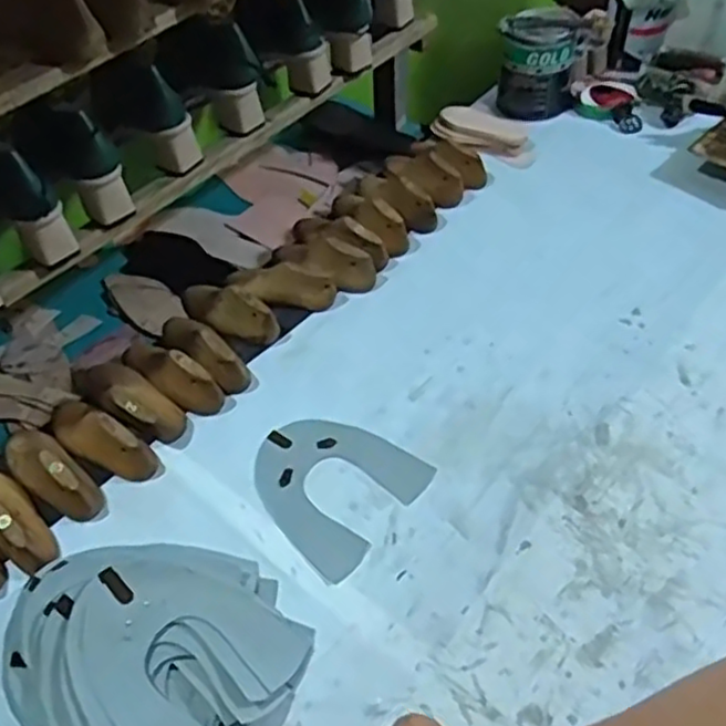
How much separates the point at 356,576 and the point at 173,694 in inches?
7.34

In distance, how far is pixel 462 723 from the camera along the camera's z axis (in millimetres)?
599

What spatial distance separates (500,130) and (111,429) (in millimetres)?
719

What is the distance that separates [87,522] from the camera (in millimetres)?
738

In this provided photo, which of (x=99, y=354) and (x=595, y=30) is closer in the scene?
(x=99, y=354)

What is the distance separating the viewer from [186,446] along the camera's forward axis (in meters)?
0.790

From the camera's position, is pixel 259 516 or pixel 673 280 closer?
pixel 259 516

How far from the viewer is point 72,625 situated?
1.962 feet

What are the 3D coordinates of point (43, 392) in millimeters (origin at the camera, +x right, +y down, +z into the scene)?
(-439, 40, 1025)

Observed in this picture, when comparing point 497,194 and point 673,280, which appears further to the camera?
point 497,194

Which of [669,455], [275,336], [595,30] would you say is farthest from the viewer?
[595,30]

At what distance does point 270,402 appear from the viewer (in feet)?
2.704

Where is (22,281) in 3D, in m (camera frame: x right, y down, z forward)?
(-0.378, -0.090, 0.828)

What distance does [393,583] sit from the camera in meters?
0.682

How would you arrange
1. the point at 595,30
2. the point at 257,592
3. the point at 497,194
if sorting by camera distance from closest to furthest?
the point at 257,592
the point at 497,194
the point at 595,30

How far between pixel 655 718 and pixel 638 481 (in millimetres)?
293

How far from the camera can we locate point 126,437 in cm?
74.1

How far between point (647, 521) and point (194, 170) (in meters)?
0.679

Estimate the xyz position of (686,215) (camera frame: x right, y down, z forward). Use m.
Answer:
(0.440, -0.201, 1.012)

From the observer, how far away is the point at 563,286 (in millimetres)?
927

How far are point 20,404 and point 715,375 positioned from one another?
87.5 cm

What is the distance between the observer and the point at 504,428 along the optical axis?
789mm

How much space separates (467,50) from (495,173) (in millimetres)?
897
